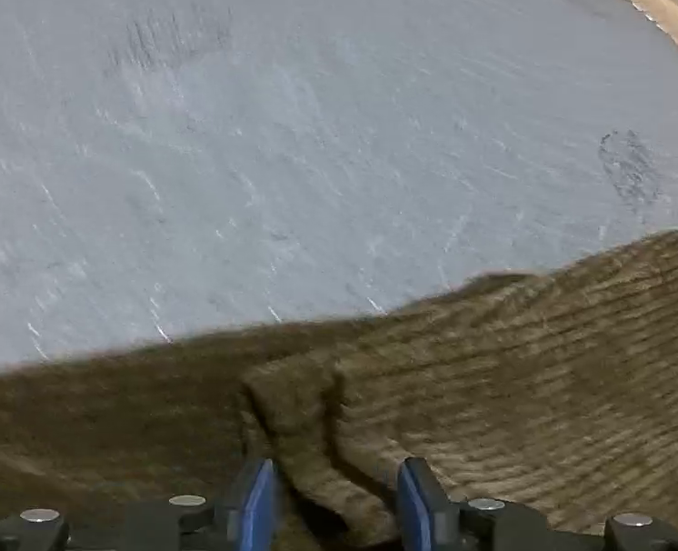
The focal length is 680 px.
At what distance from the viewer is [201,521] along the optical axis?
9.8 cm

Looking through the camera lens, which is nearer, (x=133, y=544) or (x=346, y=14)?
(x=133, y=544)

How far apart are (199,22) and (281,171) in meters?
0.165

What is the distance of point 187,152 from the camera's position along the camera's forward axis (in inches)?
14.14

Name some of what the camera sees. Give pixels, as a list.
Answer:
- olive corduroy pants [585,393]

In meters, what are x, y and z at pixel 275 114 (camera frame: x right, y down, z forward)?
(-0.040, -0.102, 0.416)

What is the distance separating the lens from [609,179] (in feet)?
1.775

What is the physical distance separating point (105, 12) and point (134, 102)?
0.109 metres

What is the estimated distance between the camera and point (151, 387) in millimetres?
236

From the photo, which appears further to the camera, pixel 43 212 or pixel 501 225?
pixel 501 225

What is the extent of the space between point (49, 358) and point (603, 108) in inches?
23.63

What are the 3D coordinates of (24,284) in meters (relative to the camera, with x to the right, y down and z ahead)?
(-0.132, 0.003, 0.263)

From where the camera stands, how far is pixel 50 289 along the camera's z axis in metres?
0.267

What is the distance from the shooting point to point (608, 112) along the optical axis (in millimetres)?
654

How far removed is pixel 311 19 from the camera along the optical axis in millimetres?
525

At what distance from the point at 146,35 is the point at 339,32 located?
0.170 m

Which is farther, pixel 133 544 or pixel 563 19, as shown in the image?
pixel 563 19

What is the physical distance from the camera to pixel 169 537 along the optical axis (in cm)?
8.8
